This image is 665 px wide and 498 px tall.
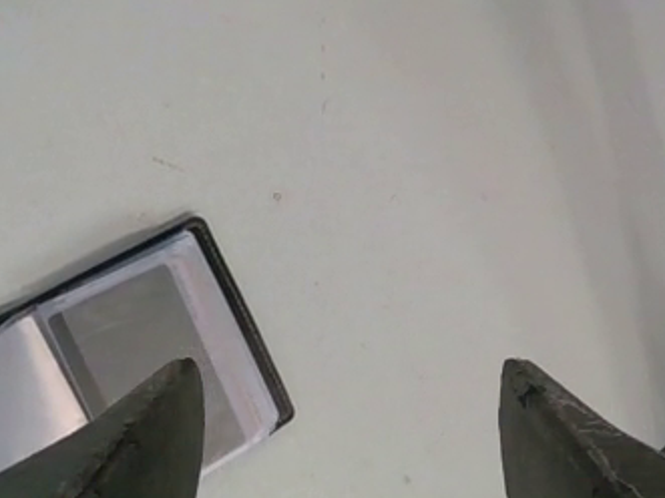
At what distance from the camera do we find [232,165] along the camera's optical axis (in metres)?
0.408

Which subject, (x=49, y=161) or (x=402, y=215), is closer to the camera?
(x=49, y=161)

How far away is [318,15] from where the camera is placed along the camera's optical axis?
17.74 inches

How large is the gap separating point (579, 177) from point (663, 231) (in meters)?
0.100

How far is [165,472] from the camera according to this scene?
116 mm

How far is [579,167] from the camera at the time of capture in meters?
0.569

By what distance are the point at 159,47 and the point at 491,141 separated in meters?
0.216

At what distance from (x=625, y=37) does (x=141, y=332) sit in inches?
17.12

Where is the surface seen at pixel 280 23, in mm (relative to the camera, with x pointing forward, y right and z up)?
(434, -26, 113)

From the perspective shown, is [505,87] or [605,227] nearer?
[505,87]

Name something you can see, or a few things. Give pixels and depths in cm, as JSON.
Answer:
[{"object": "holder", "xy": [141, 334], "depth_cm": 35.4}]

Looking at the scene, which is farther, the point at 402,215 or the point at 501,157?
the point at 501,157

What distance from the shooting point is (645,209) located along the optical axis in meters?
0.609

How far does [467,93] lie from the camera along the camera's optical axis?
51.1 centimetres

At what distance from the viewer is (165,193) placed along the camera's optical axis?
1.265 feet

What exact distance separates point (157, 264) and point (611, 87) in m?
0.378

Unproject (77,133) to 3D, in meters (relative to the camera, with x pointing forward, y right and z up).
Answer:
(0.364, -0.106, 0.048)

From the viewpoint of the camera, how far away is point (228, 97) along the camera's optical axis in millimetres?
411
